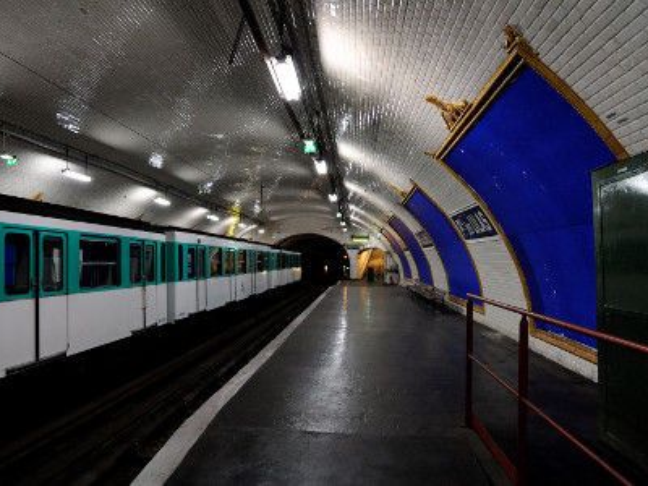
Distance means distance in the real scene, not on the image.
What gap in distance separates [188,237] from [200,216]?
1464 cm

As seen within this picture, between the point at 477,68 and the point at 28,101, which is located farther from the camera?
the point at 28,101

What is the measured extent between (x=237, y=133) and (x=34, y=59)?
5750 mm

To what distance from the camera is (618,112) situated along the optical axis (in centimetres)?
468

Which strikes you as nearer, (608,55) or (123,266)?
(608,55)

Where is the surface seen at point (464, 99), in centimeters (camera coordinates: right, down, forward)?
(198, -205, 712)

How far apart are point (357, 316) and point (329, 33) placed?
28.0 feet

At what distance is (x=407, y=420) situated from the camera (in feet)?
16.0

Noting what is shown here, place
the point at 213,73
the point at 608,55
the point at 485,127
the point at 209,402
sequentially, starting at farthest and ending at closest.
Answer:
the point at 213,73
the point at 485,127
the point at 209,402
the point at 608,55

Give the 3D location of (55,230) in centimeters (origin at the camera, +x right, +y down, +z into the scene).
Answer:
(-403, -18, 689)

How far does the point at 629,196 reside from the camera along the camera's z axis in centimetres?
398

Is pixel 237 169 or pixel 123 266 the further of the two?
pixel 237 169

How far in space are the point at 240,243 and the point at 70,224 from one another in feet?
37.0

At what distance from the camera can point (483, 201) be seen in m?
9.08

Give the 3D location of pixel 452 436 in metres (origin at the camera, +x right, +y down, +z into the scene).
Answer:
(1.14, 1.73, 4.43)

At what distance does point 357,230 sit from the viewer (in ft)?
134

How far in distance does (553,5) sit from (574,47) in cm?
46

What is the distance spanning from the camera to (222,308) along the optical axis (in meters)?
20.1

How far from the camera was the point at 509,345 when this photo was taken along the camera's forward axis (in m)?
9.58

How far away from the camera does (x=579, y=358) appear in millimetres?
7029

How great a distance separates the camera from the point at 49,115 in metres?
9.84

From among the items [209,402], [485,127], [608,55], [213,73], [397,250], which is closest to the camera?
[608,55]

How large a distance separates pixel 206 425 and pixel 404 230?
18.3 meters
